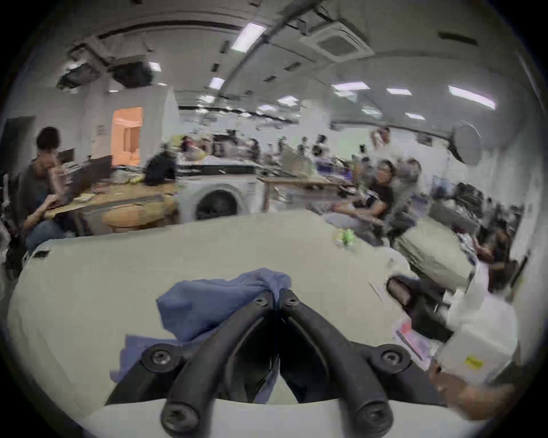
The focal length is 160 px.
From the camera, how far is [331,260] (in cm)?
43.2

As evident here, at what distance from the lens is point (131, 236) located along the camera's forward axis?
0.389 meters

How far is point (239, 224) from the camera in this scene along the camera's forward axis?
0.550m

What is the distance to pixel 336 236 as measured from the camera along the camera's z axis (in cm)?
55.5

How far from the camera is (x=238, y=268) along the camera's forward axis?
37.4 centimetres

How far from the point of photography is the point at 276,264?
0.397 metres

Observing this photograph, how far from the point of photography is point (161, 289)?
277mm
